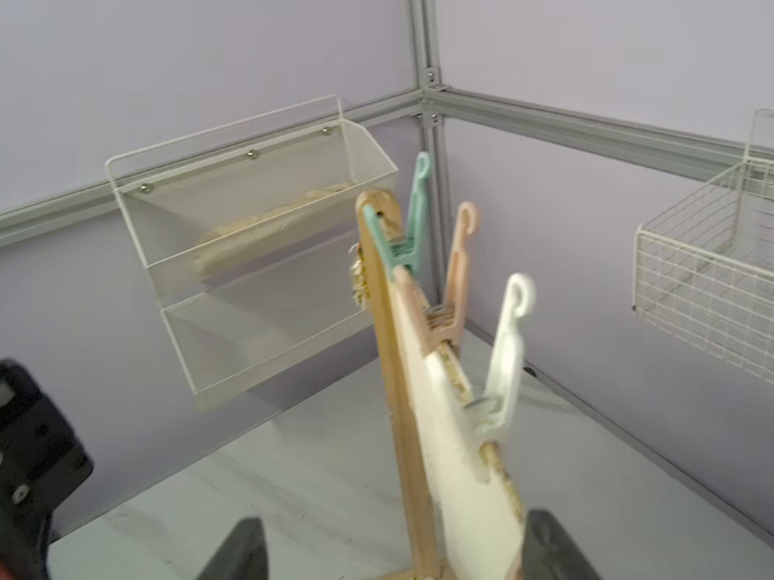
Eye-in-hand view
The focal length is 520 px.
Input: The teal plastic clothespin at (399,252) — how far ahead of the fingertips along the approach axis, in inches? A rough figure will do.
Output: Something like 8 in.
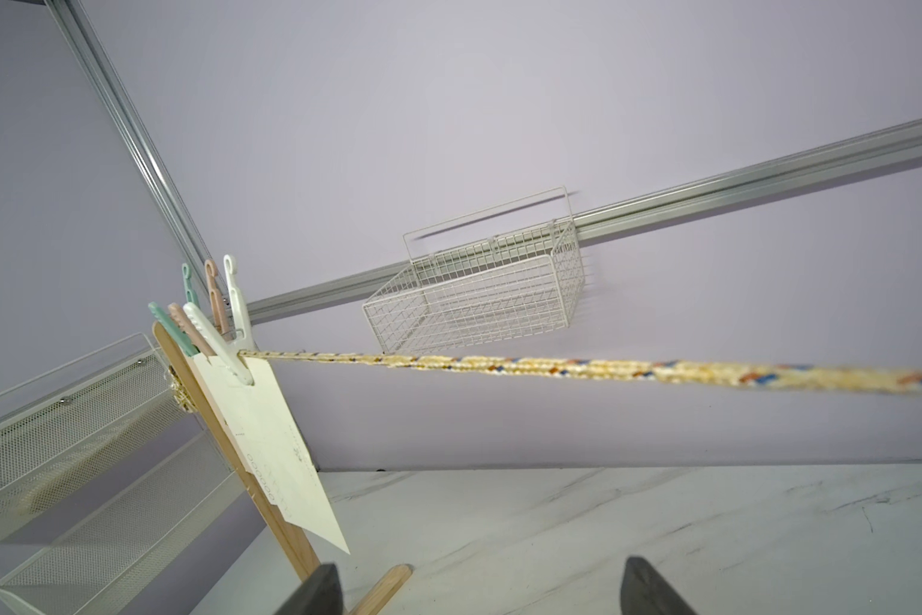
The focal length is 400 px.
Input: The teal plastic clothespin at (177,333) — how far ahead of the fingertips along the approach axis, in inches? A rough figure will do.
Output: Something like 11 in.
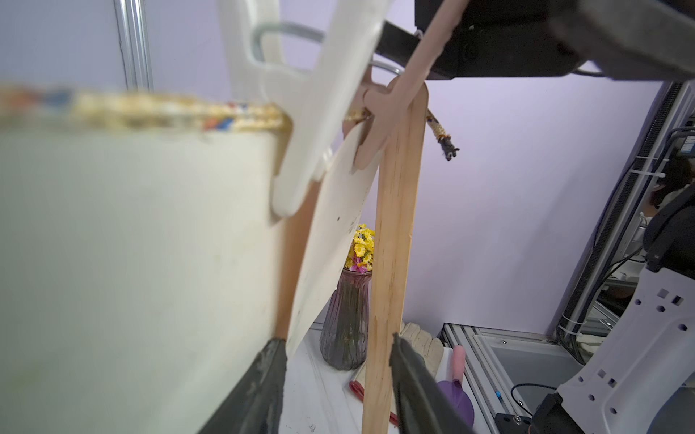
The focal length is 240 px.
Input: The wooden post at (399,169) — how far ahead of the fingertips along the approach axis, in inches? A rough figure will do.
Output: Something like 4 in.
